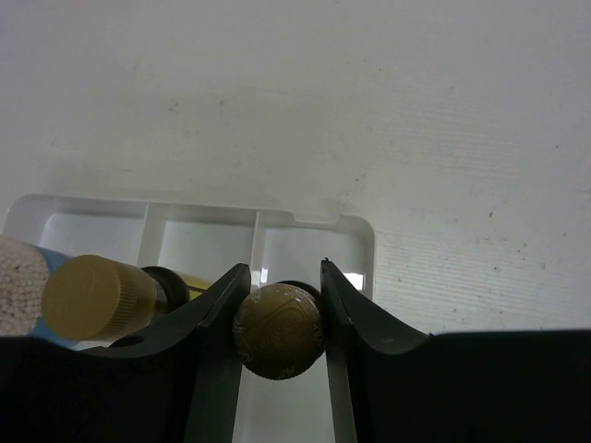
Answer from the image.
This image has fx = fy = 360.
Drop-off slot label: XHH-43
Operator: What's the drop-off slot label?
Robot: The drop-off slot label is XHH-43.
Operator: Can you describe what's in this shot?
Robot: A black gripper holds a round brownish-gold-topped item over a white compartmented tray, with a gold-capped item and a white bumpy-topped blue item on the left.
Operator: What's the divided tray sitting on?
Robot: A scuffed white surface
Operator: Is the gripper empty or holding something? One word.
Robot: Holding
